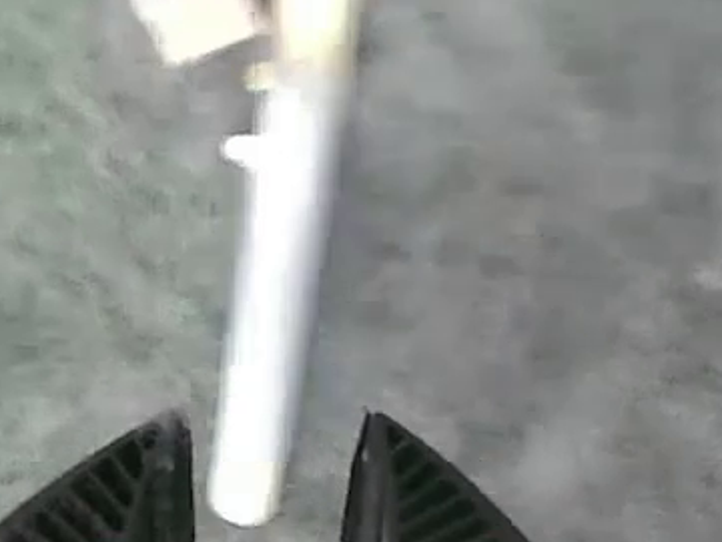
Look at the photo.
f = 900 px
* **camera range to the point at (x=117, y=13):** 6.3 inches
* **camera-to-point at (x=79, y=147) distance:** 6.3 inches
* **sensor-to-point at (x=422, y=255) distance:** 6.7 inches
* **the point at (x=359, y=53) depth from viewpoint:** 6.5 inches
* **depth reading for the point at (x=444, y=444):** 6.9 inches
